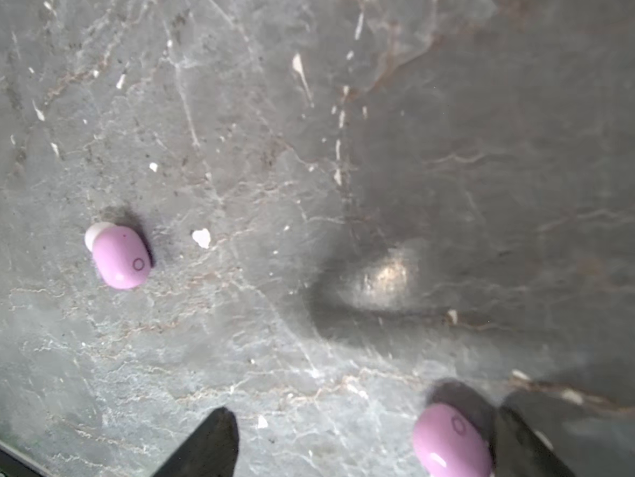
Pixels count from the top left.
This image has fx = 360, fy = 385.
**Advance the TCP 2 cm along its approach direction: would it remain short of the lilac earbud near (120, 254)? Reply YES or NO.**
YES

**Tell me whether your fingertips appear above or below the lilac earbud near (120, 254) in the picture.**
Below

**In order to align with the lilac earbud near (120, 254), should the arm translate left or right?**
Left

